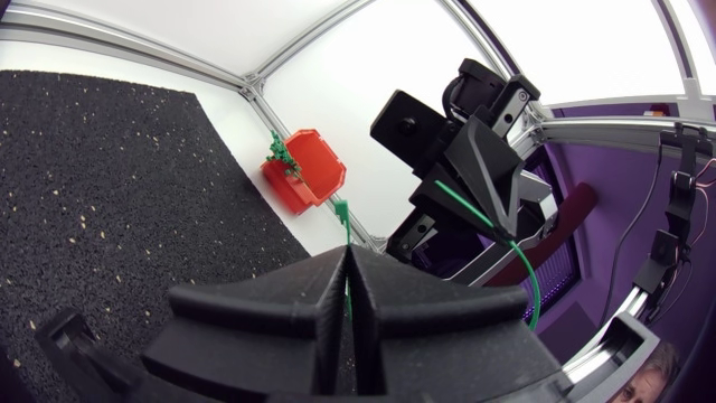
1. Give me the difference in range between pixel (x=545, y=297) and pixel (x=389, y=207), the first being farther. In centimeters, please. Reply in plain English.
That's about 183.5 centimeters.
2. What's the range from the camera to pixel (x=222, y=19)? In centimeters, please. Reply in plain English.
Close to 43.2 centimeters.
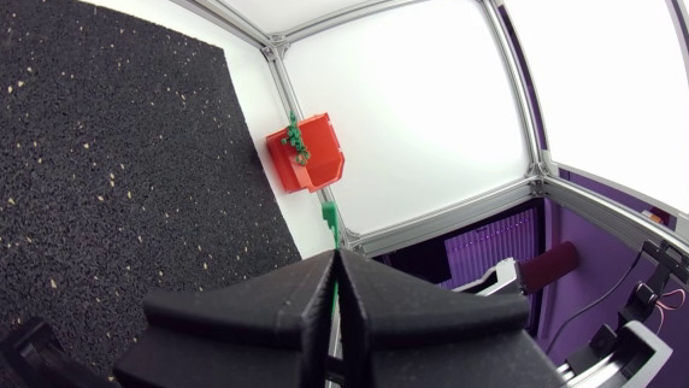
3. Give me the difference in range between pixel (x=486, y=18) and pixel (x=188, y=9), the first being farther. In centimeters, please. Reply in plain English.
That's about 34.9 centimeters.
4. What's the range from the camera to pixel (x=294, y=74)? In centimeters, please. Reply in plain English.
Close to 79.7 centimeters.
